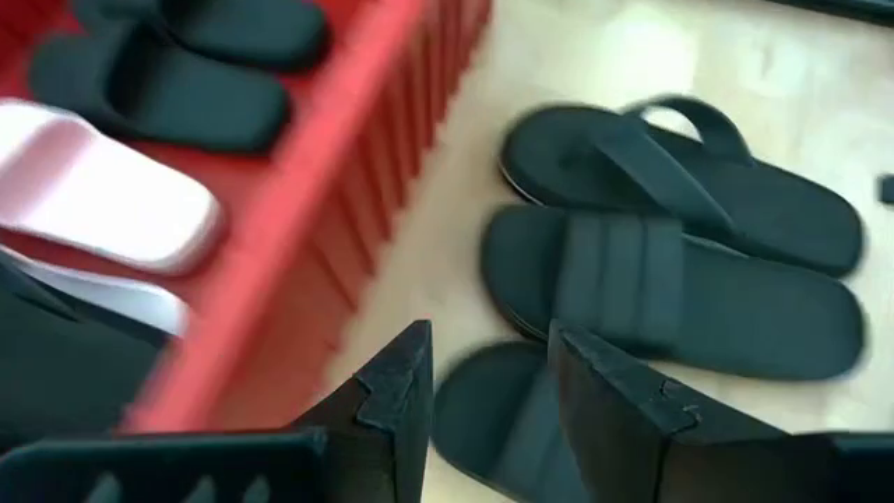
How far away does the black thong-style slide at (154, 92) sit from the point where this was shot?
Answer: 0.376 m
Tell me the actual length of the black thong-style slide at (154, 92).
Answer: 0.220 m
